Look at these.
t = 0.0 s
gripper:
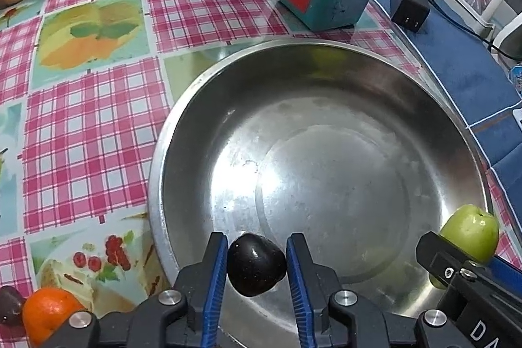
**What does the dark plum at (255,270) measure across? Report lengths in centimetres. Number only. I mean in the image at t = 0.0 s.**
2.3

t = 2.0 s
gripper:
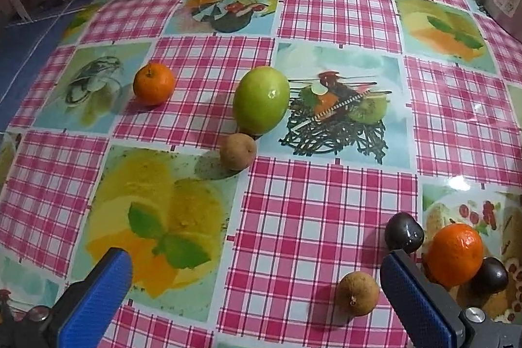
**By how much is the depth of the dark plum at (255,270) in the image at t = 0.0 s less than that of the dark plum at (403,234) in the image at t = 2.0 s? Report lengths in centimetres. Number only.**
5.6

